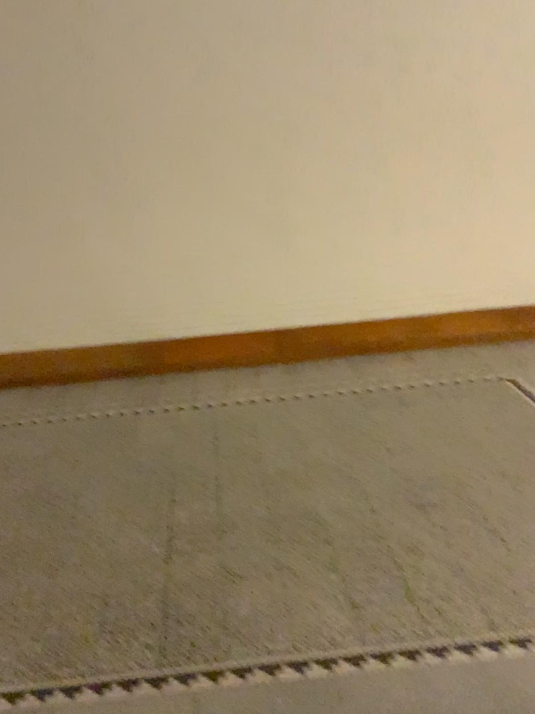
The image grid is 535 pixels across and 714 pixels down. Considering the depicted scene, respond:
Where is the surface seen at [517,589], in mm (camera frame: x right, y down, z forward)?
(816, 759, 2502)

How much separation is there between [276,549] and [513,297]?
269cm

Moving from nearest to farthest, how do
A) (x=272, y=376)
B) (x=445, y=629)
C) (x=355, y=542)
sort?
(x=445, y=629) < (x=355, y=542) < (x=272, y=376)

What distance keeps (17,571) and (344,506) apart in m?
1.30

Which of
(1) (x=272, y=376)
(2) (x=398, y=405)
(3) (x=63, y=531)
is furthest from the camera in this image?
(1) (x=272, y=376)

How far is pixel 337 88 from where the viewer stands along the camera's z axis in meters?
4.33

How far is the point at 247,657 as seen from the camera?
7.39 feet

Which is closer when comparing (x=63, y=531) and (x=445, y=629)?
(x=445, y=629)

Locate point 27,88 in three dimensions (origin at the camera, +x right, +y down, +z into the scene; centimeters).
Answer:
(-132, -147, 420)

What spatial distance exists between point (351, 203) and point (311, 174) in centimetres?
29

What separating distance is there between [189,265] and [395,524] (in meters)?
2.24

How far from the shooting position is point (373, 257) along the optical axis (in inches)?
183

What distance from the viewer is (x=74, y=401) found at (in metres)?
4.48

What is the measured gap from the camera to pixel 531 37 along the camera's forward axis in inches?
170

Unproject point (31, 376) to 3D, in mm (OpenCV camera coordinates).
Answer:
(-1465, 122, 4690)

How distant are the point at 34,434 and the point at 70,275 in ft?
3.36

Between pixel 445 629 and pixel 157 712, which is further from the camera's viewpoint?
pixel 445 629

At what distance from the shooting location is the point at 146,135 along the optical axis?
14.2ft

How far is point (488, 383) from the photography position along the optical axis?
14.1ft

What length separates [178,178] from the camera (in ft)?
14.5

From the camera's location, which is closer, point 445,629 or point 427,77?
point 445,629

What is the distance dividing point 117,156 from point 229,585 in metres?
2.69

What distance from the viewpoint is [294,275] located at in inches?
183
